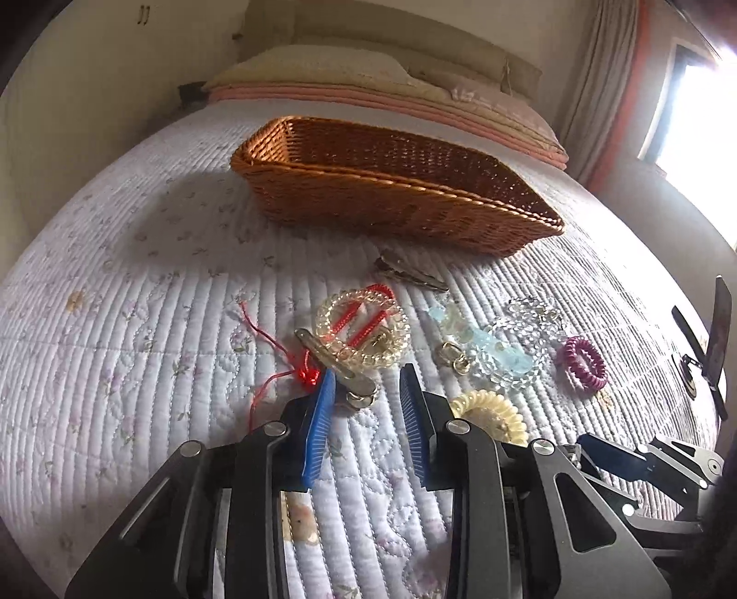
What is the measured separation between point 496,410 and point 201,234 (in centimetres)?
24.5

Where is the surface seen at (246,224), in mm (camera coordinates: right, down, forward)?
(-102, -67, 215)

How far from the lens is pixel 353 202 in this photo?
19.1cm

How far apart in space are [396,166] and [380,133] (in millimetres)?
47

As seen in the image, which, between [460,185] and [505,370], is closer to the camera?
[505,370]

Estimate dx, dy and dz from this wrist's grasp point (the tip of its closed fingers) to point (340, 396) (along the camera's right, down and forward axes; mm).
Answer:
(-14, 10, 4)

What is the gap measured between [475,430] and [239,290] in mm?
154

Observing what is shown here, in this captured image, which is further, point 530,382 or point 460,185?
point 460,185

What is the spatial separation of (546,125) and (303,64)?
125.2cm

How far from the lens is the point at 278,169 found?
158mm

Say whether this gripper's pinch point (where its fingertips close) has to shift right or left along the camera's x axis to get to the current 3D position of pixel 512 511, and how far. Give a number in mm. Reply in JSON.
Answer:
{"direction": "right", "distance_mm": 39}

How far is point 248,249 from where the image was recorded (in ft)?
0.64

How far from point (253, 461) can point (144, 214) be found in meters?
0.27

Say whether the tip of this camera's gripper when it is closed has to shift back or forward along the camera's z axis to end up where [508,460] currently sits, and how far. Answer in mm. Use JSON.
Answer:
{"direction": "back", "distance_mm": 64}

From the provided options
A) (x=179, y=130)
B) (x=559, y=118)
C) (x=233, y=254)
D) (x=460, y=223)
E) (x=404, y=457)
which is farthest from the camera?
(x=559, y=118)

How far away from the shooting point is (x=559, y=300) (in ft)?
0.78

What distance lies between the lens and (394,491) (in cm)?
10.7

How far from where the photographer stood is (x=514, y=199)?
0.27 meters

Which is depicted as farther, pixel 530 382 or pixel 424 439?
pixel 530 382

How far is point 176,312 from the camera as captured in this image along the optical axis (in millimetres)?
145

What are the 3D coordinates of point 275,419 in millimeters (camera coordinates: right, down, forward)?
(-43, 53, 119)

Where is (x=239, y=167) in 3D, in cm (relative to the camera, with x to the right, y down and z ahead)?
(-8.6, -9.1, 15.9)

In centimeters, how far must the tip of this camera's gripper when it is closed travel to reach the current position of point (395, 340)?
3.7

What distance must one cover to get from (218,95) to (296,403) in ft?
3.89

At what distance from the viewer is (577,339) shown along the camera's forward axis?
18.9 cm

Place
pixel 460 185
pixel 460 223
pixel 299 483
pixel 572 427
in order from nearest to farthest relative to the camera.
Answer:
pixel 299 483, pixel 572 427, pixel 460 223, pixel 460 185

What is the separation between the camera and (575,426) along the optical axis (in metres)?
0.14
